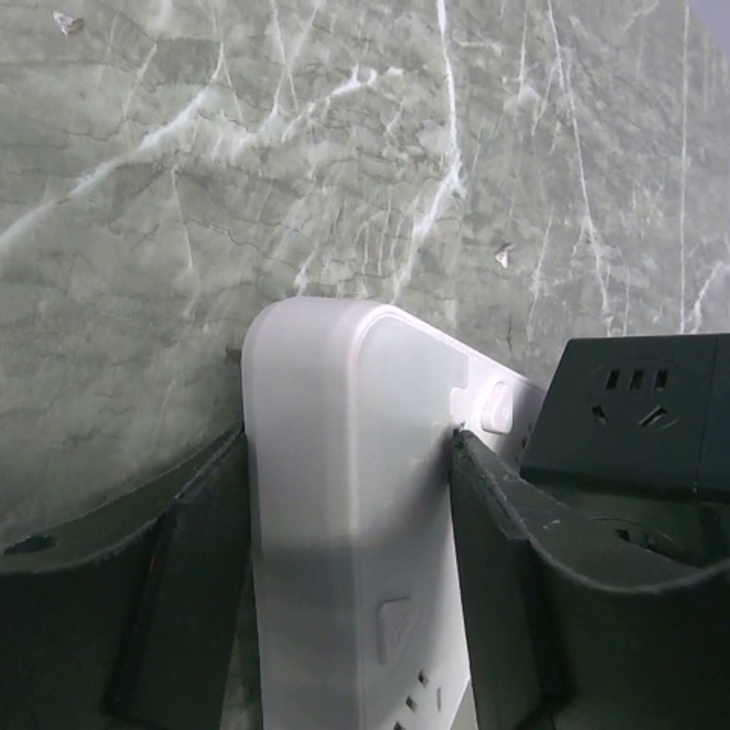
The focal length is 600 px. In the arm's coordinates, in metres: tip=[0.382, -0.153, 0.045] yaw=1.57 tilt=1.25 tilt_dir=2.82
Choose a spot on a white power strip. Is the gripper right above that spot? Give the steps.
White power strip: pixel (359, 391)
Where the gripper would land: (356, 439)
Gap right in the image ≈ -0.022 m
Gap up in the image ≈ 0.006 m
Image right, in the arm's axes = (cos(yaw), sin(yaw)) = (cos(1.57), sin(1.57)) = (0.001, 1.000)
Image up, in the arm's axes = (-sin(yaw), cos(yaw)) = (-1.000, 0.001)
Move = gap right × image right + gap up × image up = -0.022 × (0.001, 1.000) + 0.006 × (-1.000, 0.001) = (-0.006, -0.022) m
New position = tip + move = (0.382, -0.153) + (-0.006, -0.022) = (0.376, -0.175) m
Distance to move = √((-0.006)² + (-0.022)²) = 0.023 m
Lined up (within 0.02 m)? 0.023 ≥ 0.02, so no
